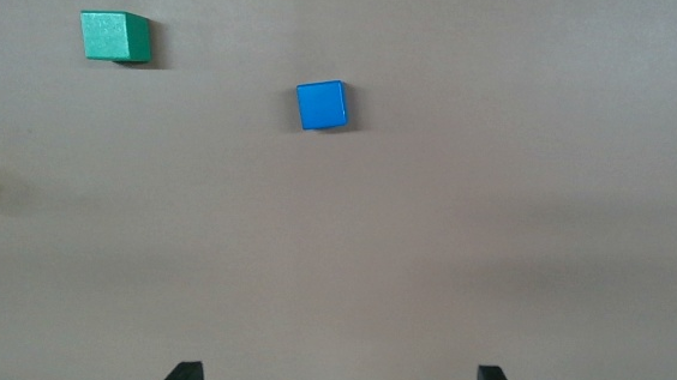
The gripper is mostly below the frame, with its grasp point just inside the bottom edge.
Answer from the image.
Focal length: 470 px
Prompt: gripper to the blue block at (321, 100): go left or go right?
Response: Left

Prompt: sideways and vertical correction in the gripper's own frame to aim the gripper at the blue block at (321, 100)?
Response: Left: 4.7 cm and up: 13.7 cm

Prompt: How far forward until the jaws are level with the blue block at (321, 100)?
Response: 37.3 cm

